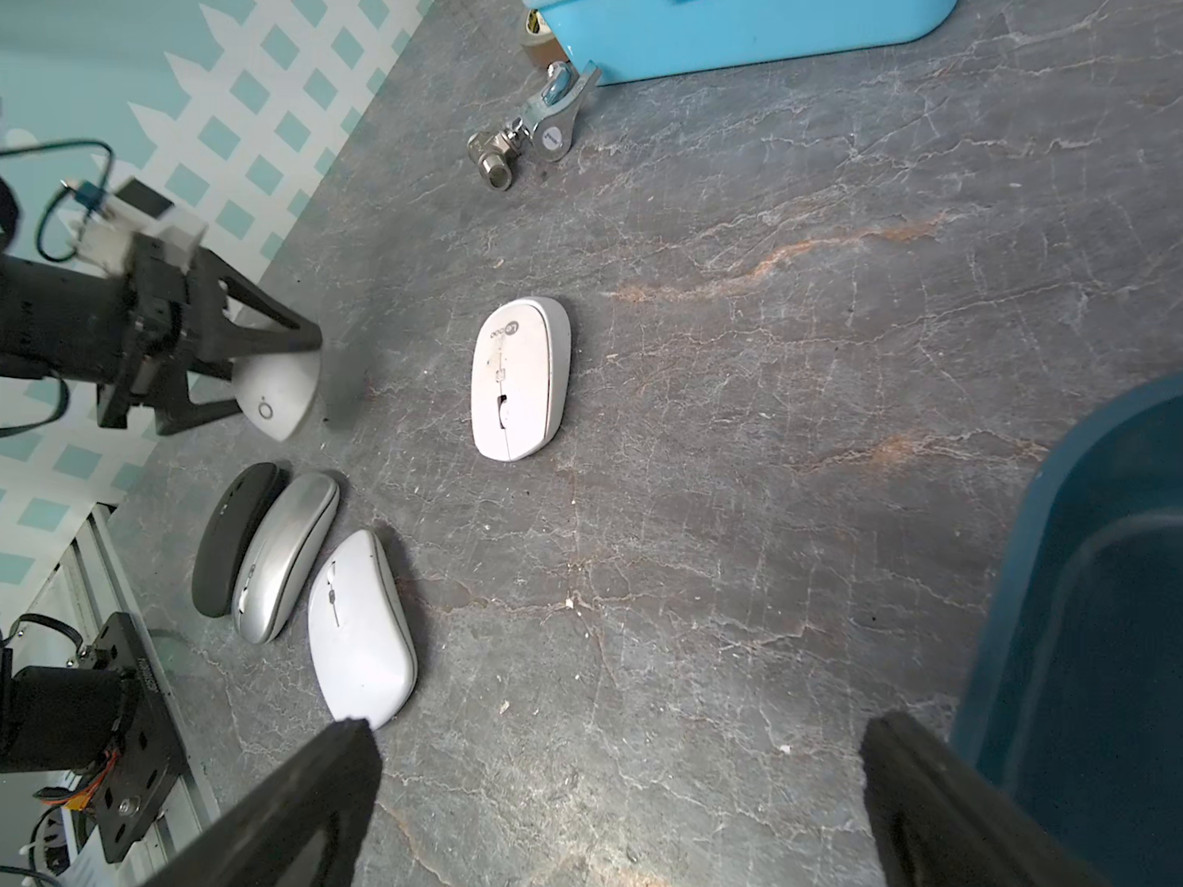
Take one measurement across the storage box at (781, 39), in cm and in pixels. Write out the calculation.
Physical size ≈ 22.7 cm
Edge pixels: (558, 39), (915, 39)
Size in the image = 915 - 558 = 357 px
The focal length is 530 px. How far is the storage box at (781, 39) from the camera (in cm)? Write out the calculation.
Distance = focal length × physical size / size in the image = 530 × 22.7 / 357 = 33.7 cm
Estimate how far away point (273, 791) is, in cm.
7.0
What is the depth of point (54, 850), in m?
0.38
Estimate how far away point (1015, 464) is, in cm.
18.9
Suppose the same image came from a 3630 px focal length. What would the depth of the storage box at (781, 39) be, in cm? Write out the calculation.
Distance = focal length × physical size / size in the image = 3630 × 22.7 / 357 = 230.8 cm
